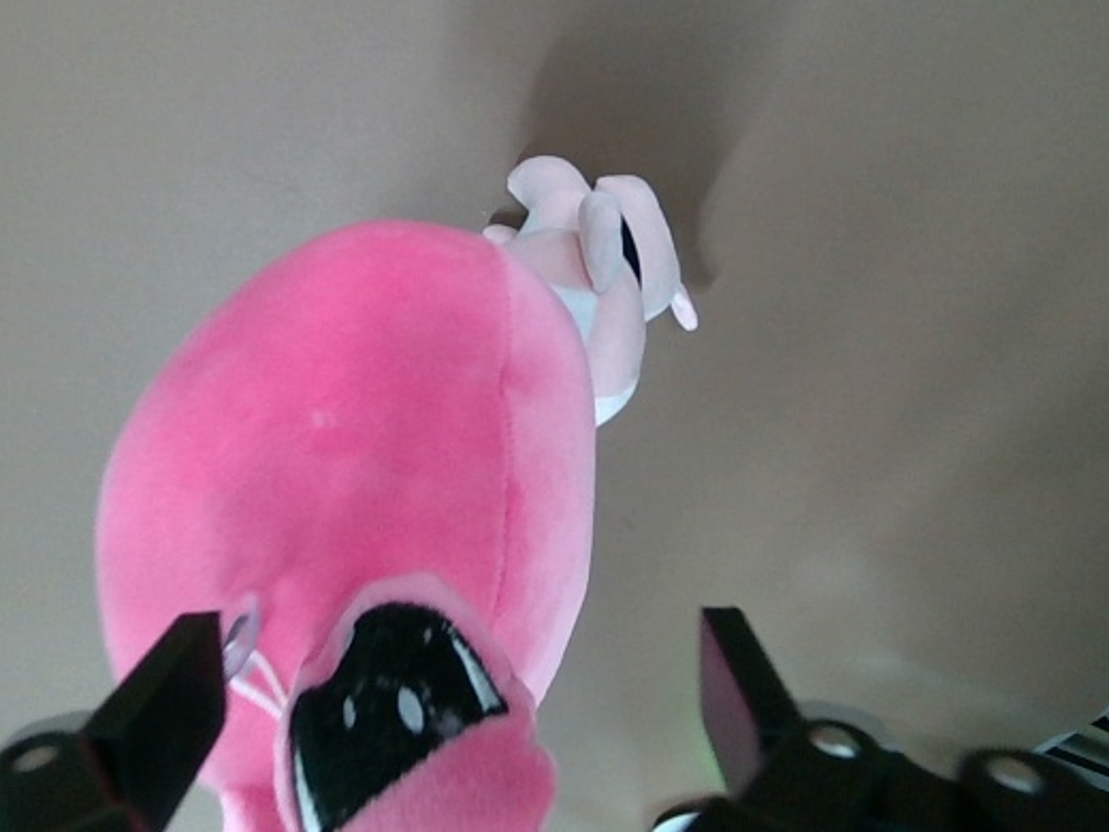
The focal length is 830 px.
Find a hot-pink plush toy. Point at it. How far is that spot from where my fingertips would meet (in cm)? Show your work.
Where the fingertips would meet: at (462, 623), depth ≈ 16.4 cm
Hot-pink plush toy: at (352, 468), depth ≈ 17.4 cm
Forward = object depth - fingertip depth = 17.4 - 16.4 = 1.0 cm
Right of the fingertips ≈ -2.4 cm
Down from the fingertips ≈ -2.9 cm
Straight-line distance = √(forward² + right² + down²) = √(1.0² + (-2.4)² + (-2.9)²) = 3.9 cm
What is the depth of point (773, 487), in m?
0.635
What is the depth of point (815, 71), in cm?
46.2
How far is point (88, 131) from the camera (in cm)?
50.3
